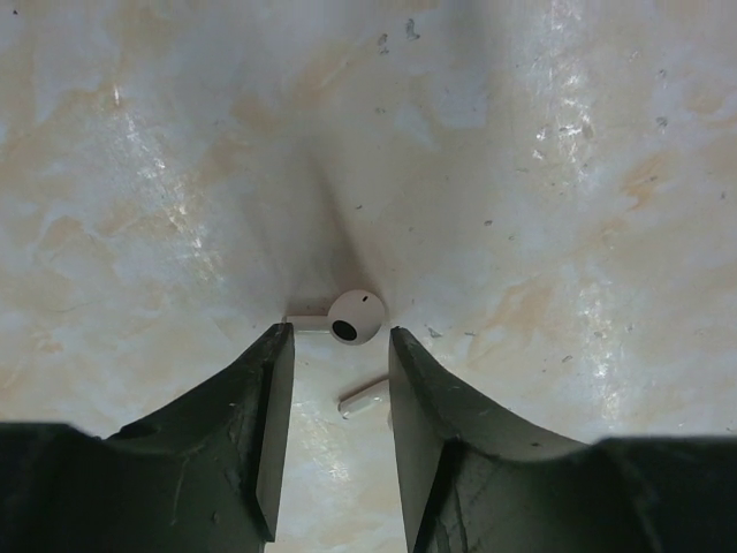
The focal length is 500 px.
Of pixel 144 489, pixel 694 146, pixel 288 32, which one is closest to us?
pixel 144 489

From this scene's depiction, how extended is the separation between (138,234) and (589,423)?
16.8cm

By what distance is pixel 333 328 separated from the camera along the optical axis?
15.2 cm

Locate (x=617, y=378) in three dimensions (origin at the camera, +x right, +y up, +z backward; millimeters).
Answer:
(85, -35, -176)

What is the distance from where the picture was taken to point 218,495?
2.45 inches

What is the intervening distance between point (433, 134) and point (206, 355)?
0.324ft

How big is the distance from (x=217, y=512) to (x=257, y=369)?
0.04m

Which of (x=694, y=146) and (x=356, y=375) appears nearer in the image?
(x=694, y=146)

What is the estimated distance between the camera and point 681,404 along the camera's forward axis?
18.4 centimetres

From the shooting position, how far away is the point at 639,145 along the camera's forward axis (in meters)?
0.13

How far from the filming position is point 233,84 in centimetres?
11.6

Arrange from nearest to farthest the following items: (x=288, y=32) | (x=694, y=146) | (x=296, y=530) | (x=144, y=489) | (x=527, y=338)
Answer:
(x=144, y=489) < (x=288, y=32) < (x=694, y=146) < (x=527, y=338) < (x=296, y=530)

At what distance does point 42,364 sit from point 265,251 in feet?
0.29

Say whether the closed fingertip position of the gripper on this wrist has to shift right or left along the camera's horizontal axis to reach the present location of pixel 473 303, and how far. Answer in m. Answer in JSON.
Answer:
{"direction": "right", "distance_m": 0.041}

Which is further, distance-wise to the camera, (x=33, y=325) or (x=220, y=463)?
(x=33, y=325)

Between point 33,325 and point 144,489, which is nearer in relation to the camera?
point 144,489

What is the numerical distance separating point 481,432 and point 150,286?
0.11 meters

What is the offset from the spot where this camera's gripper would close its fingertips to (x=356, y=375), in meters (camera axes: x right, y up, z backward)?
(0.005, -0.014, -0.019)

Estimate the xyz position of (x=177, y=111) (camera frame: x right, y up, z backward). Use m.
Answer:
(-0.047, 0.040, -0.118)

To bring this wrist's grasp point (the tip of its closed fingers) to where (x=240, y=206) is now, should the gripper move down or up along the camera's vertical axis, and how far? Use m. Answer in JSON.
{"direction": "up", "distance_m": 0.038}

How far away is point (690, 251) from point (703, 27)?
61mm

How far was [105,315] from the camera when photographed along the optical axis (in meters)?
0.15

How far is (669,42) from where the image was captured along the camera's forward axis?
0.12 metres

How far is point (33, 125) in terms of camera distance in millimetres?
118

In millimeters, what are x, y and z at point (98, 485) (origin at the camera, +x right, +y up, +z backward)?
(-22, -17, -39)

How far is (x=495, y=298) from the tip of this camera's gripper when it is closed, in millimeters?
50

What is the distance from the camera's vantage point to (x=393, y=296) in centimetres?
15.2
